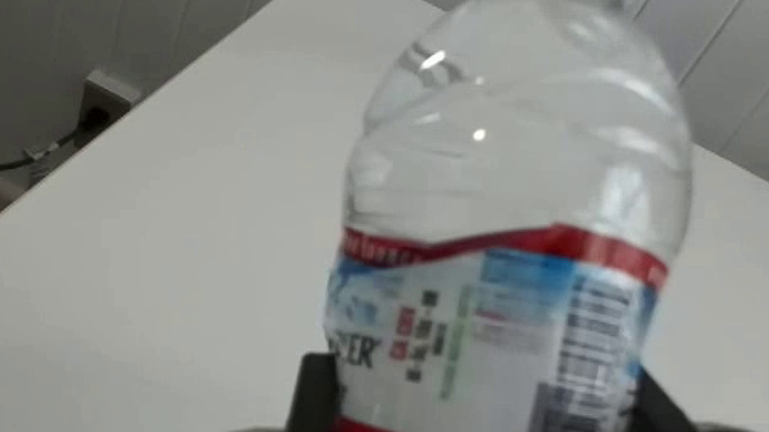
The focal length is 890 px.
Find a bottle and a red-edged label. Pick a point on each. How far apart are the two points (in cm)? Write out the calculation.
Bottle: pixel (520, 161), depth ≈ 14.1 cm
Red-edged label: pixel (557, 240), depth ≈ 13.8 cm
Difference in the image plane ≈ 1.4 cm
Depth difference = 14.1 − 13.8 = 0.3 cm
Total distance = √(difference in the image plane² + depth difference²) = √(1.4² + 0.3²) = 1.4 cm
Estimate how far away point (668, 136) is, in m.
0.15
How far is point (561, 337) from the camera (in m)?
0.14
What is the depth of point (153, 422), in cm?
30.2
